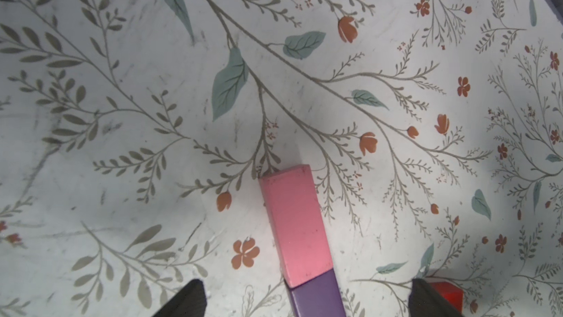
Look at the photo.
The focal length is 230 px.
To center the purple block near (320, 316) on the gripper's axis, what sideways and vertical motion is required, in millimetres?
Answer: right 9 mm / down 49 mm
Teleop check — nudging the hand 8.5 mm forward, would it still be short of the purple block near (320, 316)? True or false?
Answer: true
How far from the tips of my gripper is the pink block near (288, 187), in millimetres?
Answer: about 49 mm
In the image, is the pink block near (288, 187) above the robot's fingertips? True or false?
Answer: true
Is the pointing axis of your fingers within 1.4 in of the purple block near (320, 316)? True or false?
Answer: false
